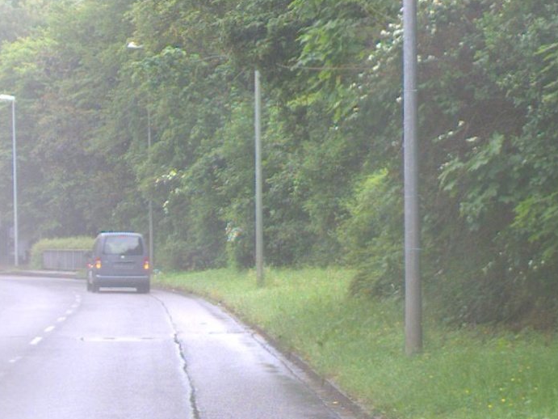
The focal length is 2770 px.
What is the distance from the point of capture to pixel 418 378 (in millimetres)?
24724

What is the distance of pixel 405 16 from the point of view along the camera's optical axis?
105ft

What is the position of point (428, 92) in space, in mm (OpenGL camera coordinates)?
(1583, 1226, -29479)

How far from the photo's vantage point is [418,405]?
71.9ft

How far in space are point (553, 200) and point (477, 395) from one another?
7.26 m

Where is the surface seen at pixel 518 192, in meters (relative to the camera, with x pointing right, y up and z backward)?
(2.40, 0.17, -27.97)

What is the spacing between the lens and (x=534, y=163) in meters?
28.1

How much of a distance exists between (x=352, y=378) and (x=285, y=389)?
84 cm

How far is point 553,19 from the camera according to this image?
27.7 m

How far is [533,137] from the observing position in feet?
96.1

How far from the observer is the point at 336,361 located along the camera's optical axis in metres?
30.6

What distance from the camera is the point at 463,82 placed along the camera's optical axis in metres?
29.3

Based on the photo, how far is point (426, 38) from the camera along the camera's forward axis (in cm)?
2923

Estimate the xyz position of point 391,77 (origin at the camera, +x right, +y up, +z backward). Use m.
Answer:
(1.21, 1.42, -29.95)
